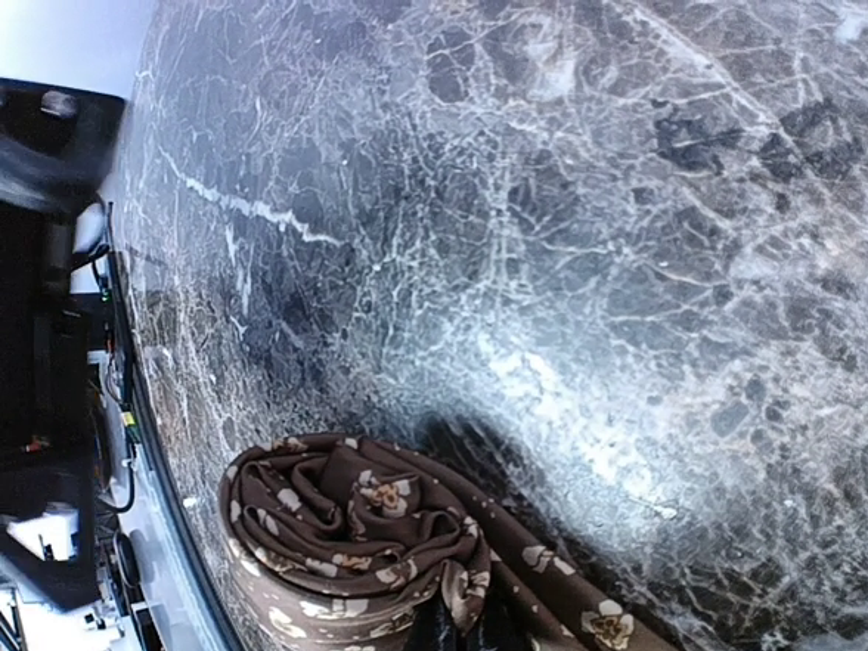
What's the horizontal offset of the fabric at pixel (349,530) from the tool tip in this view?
left by 2.1 centimeters
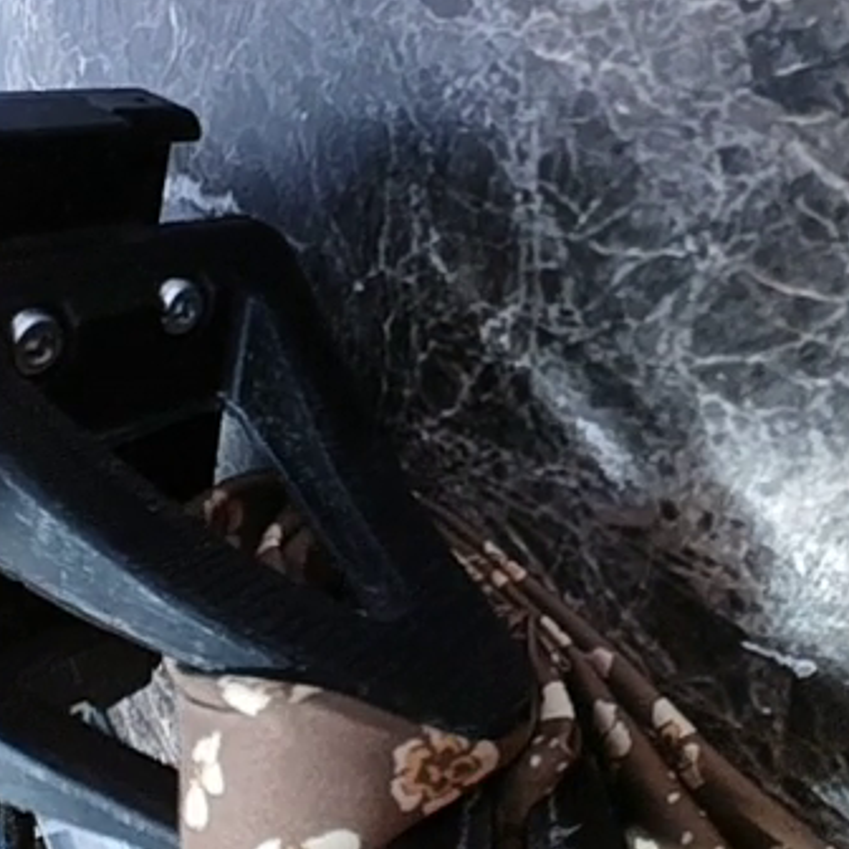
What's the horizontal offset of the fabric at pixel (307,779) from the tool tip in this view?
left by 1.8 centimeters
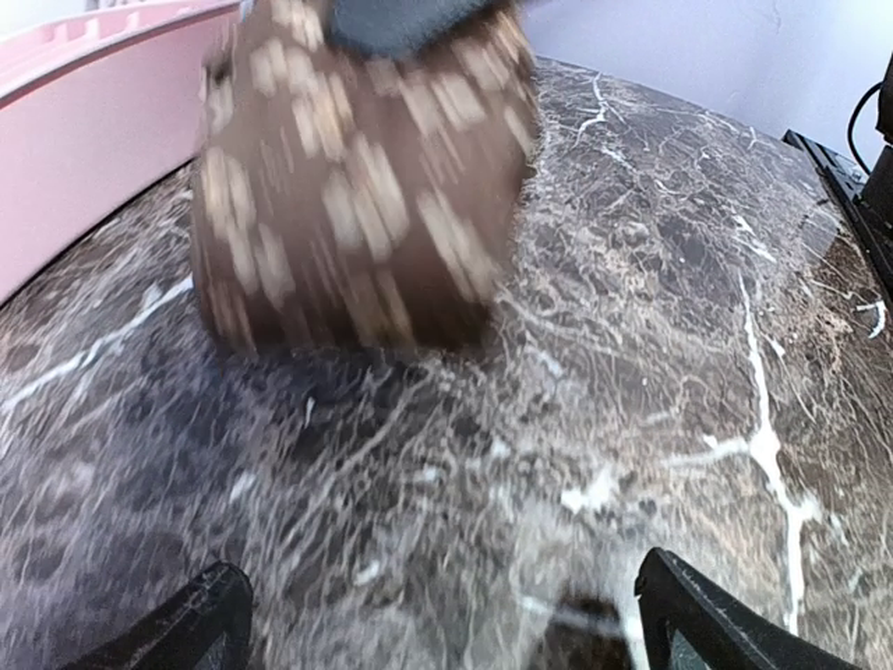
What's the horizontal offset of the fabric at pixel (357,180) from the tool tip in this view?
left by 1.4 centimeters
